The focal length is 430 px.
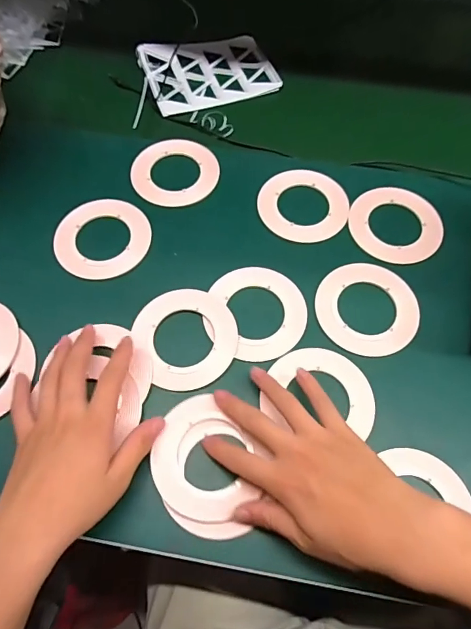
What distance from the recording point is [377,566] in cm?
27.4

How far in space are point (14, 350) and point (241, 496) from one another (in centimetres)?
25.1

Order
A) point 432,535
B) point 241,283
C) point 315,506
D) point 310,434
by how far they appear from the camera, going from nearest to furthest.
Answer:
point 432,535
point 315,506
point 310,434
point 241,283

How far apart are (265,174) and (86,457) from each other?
360 millimetres

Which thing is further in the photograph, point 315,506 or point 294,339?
point 294,339

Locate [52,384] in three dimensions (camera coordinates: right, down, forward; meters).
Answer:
(-0.150, 0.057, 0.354)

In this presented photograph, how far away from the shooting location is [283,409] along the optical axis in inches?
14.08

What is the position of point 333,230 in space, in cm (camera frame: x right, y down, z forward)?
(10.8, -9.3, 47.7)

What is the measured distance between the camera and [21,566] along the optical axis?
0.281 meters

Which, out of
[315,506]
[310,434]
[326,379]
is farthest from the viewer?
[326,379]

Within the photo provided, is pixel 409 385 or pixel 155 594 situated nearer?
pixel 409 385

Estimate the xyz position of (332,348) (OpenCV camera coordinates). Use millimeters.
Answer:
(94, 33, 417)

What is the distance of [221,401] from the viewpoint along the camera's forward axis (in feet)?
1.248

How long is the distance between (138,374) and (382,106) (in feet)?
1.613

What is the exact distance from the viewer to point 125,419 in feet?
1.252

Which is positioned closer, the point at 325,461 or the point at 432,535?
the point at 432,535

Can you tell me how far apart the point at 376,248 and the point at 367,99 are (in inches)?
10.27

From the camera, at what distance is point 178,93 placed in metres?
0.585

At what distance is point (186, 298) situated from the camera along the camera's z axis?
0.435 m

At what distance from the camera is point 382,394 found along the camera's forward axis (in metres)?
0.404

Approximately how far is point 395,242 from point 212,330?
0.225 meters

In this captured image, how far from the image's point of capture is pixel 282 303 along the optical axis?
1.438 ft

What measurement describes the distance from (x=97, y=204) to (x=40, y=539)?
338mm
